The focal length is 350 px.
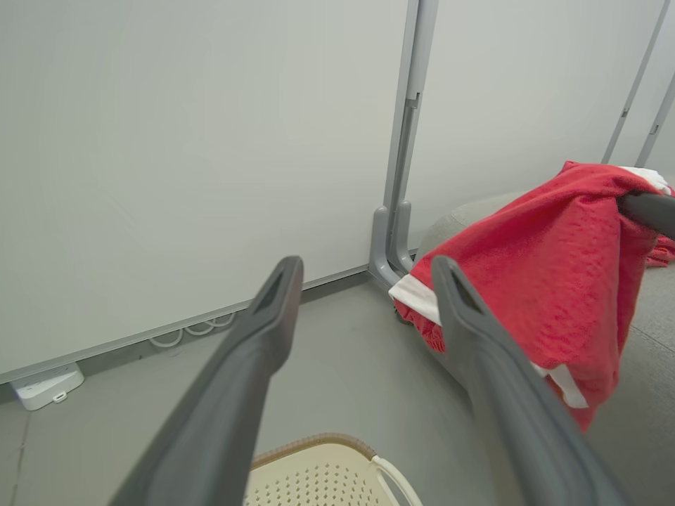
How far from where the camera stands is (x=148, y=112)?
0.514 metres

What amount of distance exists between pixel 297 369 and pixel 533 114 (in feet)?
3.135

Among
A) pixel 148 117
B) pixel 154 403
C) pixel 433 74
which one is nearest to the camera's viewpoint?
pixel 148 117

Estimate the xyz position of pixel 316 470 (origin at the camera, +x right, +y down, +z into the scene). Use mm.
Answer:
(-26, 276, 446)

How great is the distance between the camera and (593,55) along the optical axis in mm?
952

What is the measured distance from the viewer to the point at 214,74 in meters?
0.530

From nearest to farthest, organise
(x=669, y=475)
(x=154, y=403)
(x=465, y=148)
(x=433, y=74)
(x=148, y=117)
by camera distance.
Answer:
1. (x=669, y=475)
2. (x=148, y=117)
3. (x=154, y=403)
4. (x=433, y=74)
5. (x=465, y=148)

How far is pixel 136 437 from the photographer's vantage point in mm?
591

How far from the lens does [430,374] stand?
702mm

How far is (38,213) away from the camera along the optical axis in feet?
1.677

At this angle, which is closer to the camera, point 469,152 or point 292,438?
point 292,438

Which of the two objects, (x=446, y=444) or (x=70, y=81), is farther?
(x=446, y=444)

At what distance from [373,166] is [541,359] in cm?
64.4

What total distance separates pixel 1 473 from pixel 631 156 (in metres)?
1.982

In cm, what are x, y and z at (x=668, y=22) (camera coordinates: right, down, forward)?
(115.6, -81.4, 101.3)

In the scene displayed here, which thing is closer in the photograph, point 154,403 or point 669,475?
point 669,475

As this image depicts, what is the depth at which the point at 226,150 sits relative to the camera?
594 millimetres

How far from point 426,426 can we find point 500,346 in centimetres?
62.3

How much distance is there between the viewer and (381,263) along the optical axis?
2.967 feet

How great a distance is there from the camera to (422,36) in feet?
2.182

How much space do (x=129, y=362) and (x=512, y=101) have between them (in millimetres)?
1101

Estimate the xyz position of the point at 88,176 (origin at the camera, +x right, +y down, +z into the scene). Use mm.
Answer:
(-354, -109, 518)

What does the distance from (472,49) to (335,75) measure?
35.8cm
